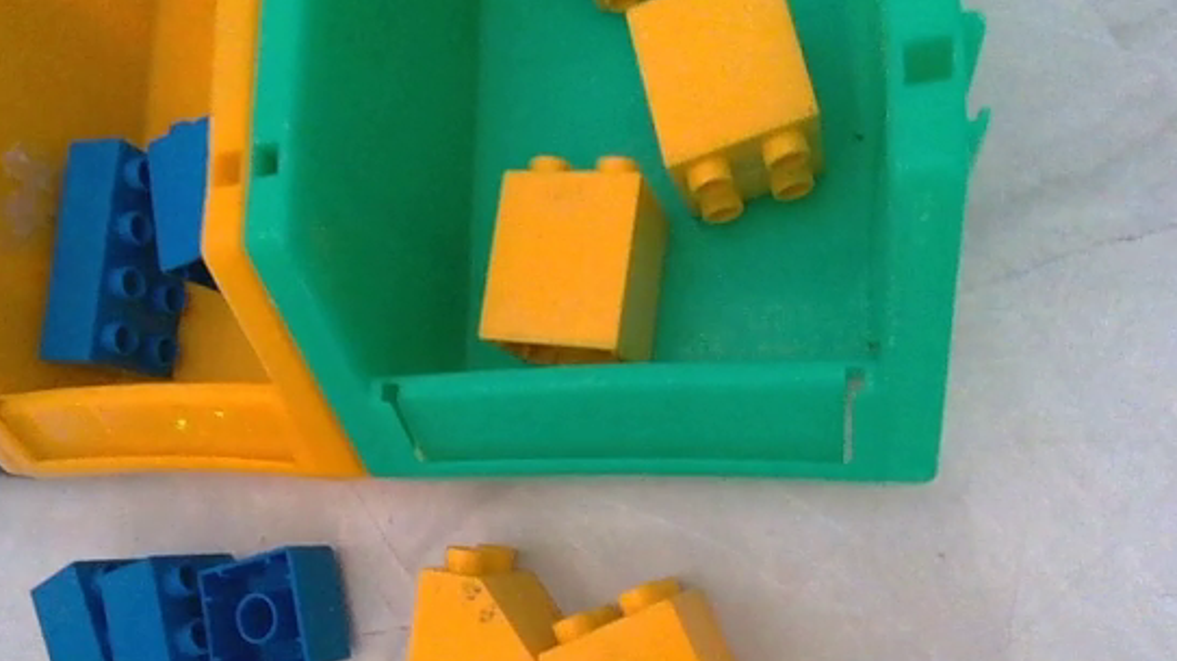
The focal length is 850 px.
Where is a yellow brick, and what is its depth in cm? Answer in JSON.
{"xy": [720, 59], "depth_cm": 17.4}
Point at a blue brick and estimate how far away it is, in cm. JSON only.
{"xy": [272, 603], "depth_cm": 22.0}
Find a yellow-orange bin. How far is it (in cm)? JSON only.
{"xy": [31, 29], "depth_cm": 23.9}
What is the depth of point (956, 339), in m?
0.183
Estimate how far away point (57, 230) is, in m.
0.240
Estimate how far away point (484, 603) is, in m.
0.186
